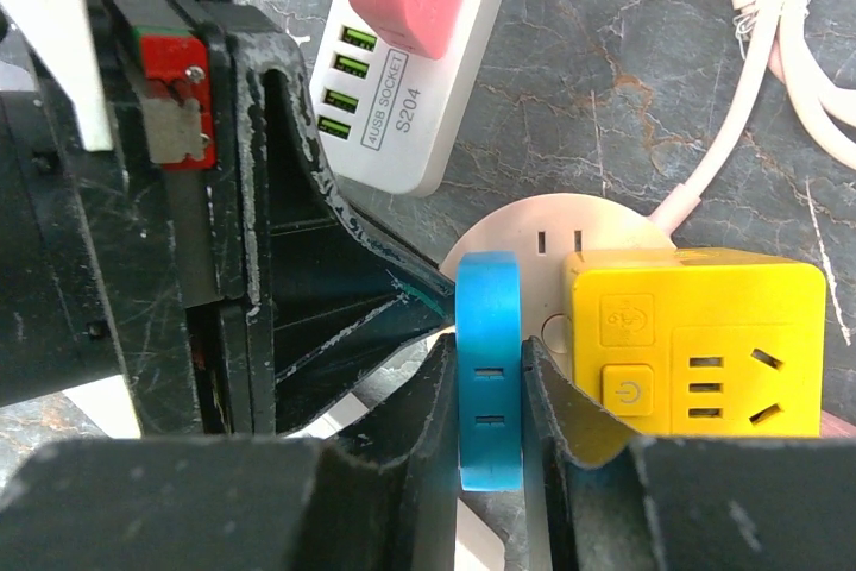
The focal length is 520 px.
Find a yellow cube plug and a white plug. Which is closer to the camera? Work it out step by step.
Yellow cube plug: at (698, 321), depth: about 12.2 cm
White plug: at (390, 95), depth: about 17.7 cm
Depths: 12.2 < 17.7
Closer: yellow cube plug
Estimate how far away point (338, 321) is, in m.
0.14
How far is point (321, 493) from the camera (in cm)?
3.4
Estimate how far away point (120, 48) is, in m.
0.07
